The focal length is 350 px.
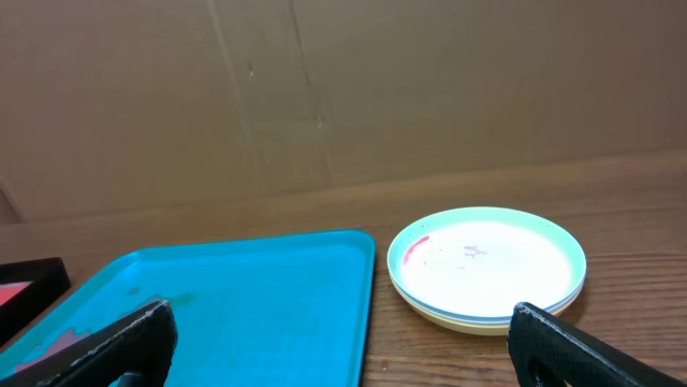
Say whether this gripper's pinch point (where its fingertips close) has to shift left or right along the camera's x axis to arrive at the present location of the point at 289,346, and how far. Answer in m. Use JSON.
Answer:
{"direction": "left", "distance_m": 0.048}

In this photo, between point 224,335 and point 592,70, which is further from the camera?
point 592,70

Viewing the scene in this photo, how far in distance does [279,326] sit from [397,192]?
306mm

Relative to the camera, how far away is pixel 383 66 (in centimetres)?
55.0

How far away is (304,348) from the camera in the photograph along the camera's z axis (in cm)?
32.3

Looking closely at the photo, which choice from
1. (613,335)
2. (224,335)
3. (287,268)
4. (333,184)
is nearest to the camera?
(613,335)

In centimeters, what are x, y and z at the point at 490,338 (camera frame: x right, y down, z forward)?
(12.7, 12.4, 29.5)

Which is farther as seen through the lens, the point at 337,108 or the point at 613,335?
the point at 337,108

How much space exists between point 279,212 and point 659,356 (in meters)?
0.50

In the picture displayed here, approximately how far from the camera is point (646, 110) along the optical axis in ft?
1.64

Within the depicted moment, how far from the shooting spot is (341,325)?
0.34 metres

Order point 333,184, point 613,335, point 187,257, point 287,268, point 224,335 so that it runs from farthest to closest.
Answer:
1. point 333,184
2. point 187,257
3. point 287,268
4. point 224,335
5. point 613,335

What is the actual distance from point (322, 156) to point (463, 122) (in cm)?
24.8

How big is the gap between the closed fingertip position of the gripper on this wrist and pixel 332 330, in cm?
26.1

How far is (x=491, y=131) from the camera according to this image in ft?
1.83

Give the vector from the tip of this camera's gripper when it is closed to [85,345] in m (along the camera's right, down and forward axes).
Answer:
(-0.049, -0.005, -0.028)

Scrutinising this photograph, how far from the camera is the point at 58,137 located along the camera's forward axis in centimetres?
74.5

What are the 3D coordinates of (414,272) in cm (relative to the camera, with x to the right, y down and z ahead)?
(8.0, 8.7, 37.6)

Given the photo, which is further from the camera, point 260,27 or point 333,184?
point 333,184

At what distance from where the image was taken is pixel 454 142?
0.58m

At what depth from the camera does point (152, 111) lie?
2.199ft

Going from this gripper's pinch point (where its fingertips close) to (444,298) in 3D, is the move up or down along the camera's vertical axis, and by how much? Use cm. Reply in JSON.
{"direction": "down", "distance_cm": 6.7}

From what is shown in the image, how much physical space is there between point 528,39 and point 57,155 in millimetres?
950

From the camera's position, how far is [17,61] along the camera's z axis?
68.3 centimetres

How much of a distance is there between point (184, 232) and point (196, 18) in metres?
0.36

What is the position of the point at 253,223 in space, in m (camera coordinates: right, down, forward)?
(-0.147, 0.053, 0.594)

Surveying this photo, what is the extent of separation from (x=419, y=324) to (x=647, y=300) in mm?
193
